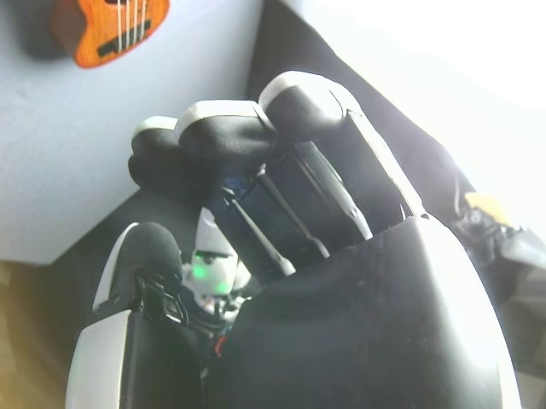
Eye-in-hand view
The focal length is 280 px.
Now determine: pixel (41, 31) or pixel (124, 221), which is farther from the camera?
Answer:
pixel (124, 221)
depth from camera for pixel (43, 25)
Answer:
248 mm
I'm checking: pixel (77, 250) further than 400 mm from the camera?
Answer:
yes
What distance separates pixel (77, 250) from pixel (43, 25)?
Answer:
474 mm
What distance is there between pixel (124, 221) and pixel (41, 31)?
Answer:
469 mm
